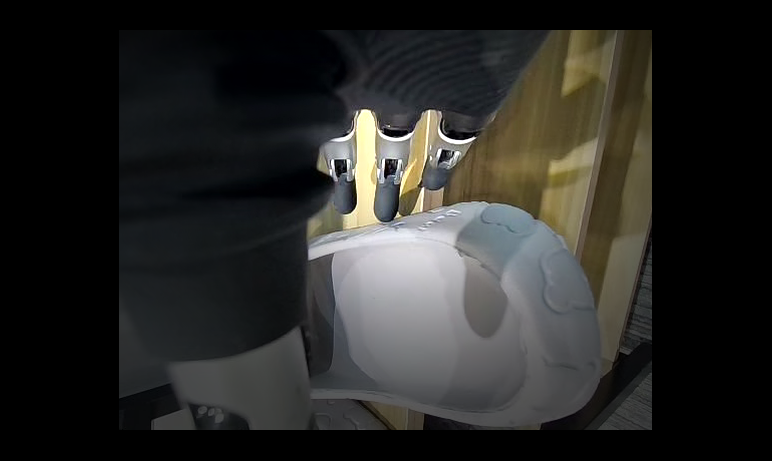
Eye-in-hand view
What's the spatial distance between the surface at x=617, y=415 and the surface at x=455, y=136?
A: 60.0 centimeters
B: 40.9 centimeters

A: 60.0 centimeters

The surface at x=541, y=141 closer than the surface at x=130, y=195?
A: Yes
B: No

B: No

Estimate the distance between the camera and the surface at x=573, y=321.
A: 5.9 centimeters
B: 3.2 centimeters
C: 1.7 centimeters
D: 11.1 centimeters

D: 11.1 centimeters

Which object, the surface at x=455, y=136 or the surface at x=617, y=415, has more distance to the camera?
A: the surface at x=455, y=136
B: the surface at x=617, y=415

B: the surface at x=617, y=415

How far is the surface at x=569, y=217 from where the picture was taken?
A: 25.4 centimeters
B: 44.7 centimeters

A: 25.4 centimeters

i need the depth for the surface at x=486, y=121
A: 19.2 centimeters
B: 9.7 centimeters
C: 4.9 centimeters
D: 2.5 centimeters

B: 9.7 centimeters

